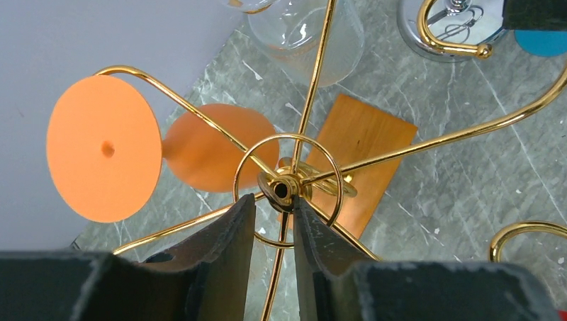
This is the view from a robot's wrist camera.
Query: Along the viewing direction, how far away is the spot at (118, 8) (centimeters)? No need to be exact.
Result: ~37 cm
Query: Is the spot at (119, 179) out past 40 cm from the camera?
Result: no
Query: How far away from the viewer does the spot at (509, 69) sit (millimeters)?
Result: ~396 mm
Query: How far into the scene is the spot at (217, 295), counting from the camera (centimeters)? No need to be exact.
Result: ~7 cm
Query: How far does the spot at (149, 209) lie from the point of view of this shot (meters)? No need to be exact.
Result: ~0.57 m
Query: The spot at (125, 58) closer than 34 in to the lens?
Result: yes
